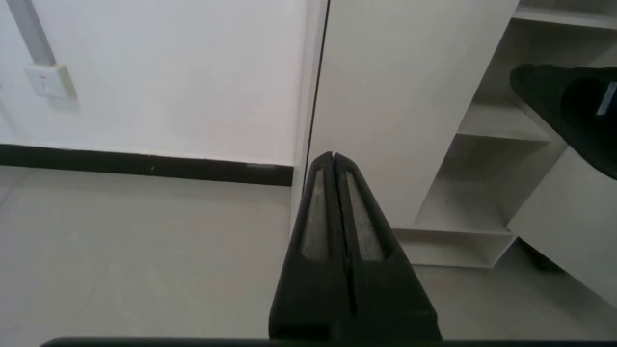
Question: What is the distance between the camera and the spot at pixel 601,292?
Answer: The spot at pixel 601,292 appears at a camera distance of 23.4 inches.

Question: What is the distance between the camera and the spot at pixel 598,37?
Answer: The spot at pixel 598,37 appears at a camera distance of 21.7 inches.

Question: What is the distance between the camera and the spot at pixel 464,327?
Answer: The spot at pixel 464,327 appears at a camera distance of 27.7 inches.

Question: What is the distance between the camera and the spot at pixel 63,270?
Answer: The spot at pixel 63,270 appears at a camera distance of 26.3 inches.

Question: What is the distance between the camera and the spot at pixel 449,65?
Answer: The spot at pixel 449,65 appears at a camera distance of 18.3 inches.

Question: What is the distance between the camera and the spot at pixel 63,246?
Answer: The spot at pixel 63,246 appears at a camera distance of 27.8 inches.

